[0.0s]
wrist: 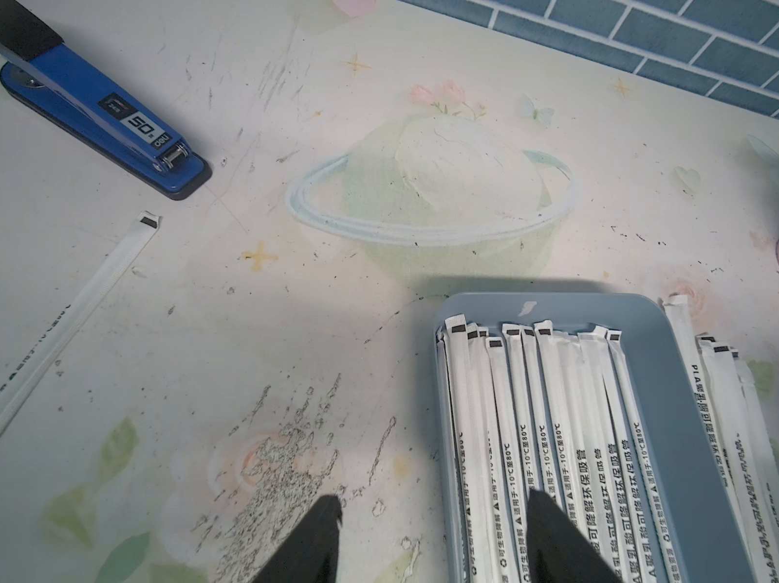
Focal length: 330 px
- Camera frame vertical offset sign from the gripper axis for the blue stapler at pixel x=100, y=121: Up
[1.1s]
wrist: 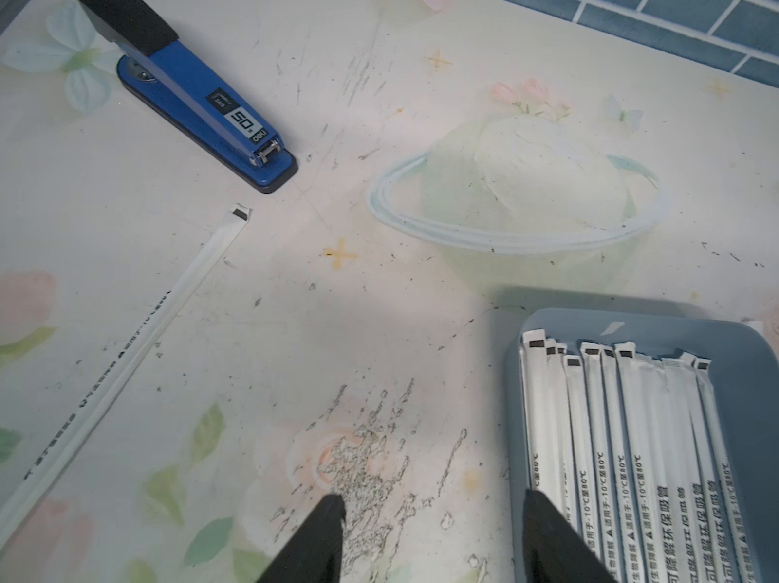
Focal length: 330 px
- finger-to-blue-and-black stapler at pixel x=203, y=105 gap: 25.7 centimeters
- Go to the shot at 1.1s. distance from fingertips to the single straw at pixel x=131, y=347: 21.3 centimeters
